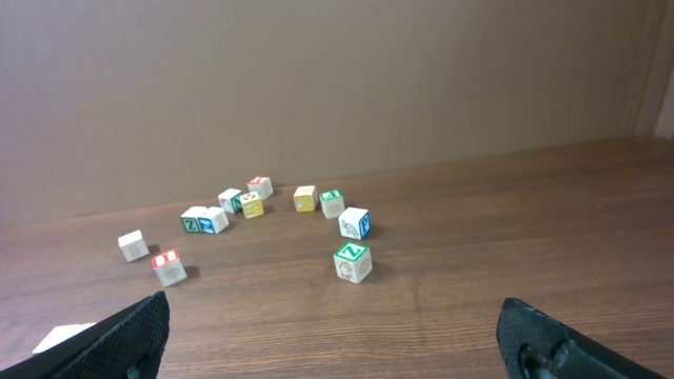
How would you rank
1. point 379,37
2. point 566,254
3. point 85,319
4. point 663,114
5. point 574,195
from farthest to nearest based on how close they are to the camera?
point 663,114, point 379,37, point 574,195, point 85,319, point 566,254

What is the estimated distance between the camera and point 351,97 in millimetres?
574

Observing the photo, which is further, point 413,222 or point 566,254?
point 413,222

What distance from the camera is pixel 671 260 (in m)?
0.331

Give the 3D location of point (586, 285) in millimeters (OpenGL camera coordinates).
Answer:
(239, -92, -320)

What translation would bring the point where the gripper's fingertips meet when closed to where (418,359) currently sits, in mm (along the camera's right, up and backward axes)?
(70, -106, -186)

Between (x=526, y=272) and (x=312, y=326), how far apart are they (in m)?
0.224

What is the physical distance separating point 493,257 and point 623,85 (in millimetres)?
433

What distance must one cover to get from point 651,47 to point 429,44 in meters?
0.350

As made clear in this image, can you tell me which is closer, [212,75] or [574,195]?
[574,195]

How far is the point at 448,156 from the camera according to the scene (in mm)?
619

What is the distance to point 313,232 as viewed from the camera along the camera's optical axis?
1.586 feet

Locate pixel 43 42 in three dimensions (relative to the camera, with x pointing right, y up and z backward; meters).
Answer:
(-0.463, 0.233, -0.540)

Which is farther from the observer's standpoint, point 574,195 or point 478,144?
point 478,144

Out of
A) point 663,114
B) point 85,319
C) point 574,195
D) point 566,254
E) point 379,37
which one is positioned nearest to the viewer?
point 566,254

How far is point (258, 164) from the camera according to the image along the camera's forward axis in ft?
2.067

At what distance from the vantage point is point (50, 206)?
67.2cm

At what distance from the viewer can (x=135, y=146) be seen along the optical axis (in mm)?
616

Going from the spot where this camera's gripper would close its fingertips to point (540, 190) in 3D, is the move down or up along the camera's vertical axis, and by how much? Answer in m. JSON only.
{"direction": "up", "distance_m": 0.033}

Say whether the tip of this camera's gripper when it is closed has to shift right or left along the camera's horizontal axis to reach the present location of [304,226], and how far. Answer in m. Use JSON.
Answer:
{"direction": "left", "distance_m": 0.042}

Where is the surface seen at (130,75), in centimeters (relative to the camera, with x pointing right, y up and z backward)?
(-33.7, 18.8, -56.1)

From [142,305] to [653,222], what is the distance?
1.666 feet

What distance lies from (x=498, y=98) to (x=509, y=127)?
59 mm

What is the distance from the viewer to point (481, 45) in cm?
53.6

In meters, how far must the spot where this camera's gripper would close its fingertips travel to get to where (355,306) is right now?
0.265

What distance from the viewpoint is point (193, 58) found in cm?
54.8

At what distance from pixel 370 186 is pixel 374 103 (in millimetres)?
141
